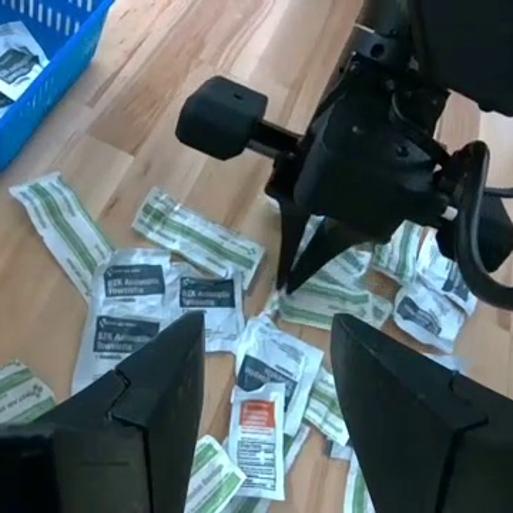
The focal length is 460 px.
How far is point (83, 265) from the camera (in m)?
0.27
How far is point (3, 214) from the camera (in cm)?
27.3
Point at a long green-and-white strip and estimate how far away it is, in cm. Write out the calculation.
Position in the image: (77, 244)
Endpoints: (47, 245), (89, 215)
Apparent span = sqrt((89 - 47)**2 + (245 - 215)**2) = 52 px
Actual span ~ 3.1 cm
Distance = focal length * actual span / apparent span = 460 * 3.1 / 52 = 27.4 cm
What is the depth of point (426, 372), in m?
0.07
